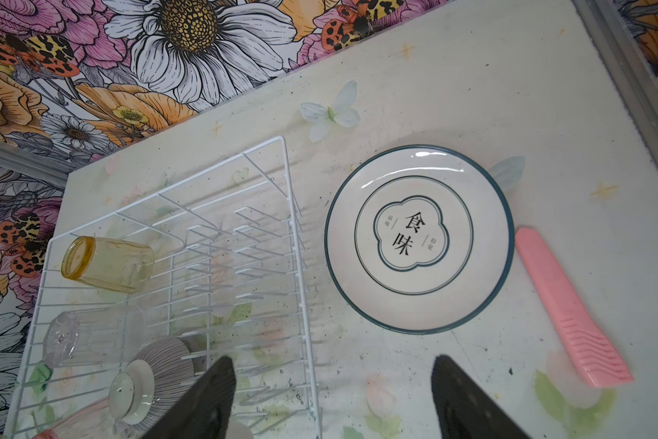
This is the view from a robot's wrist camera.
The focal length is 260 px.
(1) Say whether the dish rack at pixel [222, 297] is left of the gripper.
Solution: yes
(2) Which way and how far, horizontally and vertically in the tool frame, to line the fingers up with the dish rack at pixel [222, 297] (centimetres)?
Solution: 17.1 left and 19.2 down
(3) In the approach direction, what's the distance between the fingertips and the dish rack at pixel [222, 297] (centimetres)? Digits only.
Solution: 25.4
